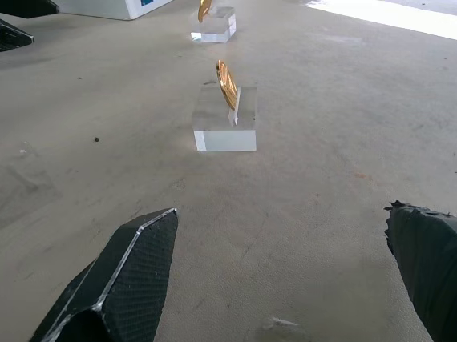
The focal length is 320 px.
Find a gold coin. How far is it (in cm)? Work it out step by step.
Position in the image: (228, 87)
Edge pixels: (219, 60), (235, 106)
Apparent size = √((235 - 219)² + (106 - 60)²) = 49 px
Real size ≈ 2.3 cm
Distance from the camera = focal length · real size / apparent size = 320 · 2.3 / 49 = 15.0 cm
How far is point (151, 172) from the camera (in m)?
0.152
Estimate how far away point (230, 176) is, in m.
0.149
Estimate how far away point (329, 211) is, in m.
0.131
